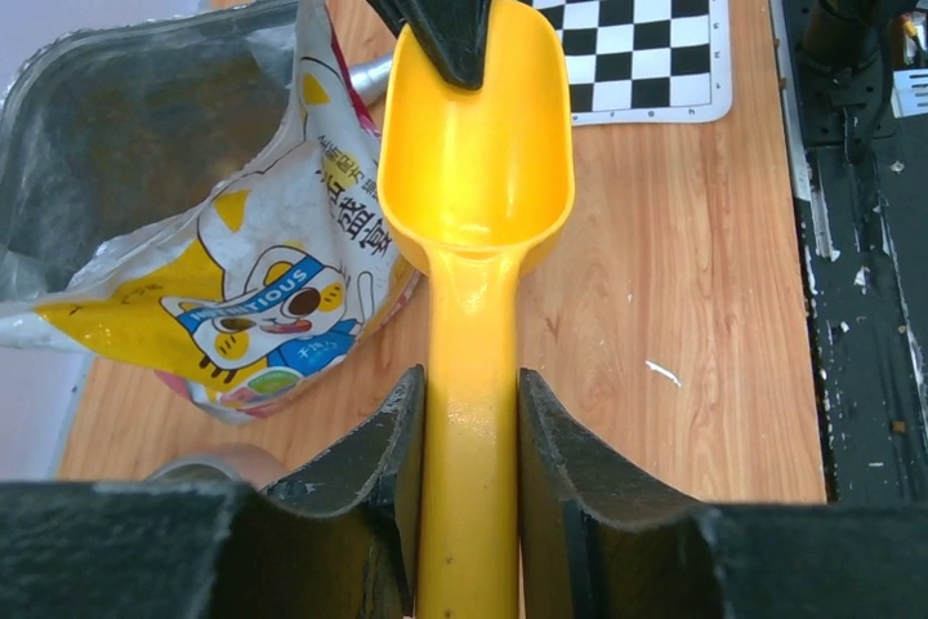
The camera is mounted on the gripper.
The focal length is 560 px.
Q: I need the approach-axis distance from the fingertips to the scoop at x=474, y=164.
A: About 7.6 centimeters
